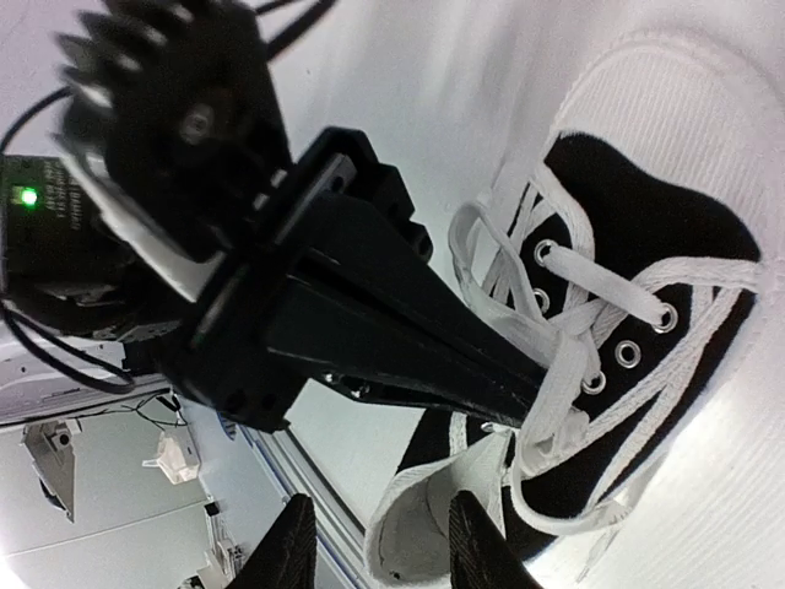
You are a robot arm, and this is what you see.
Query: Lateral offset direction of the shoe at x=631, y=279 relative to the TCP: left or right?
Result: Right
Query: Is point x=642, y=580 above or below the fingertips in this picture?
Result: Below
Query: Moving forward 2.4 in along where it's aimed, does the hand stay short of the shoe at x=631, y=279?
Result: No
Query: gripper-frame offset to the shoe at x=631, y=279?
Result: 2.7 in right, then 1.7 in up, then 1.5 in forward
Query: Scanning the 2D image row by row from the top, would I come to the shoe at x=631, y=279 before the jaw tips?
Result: Yes
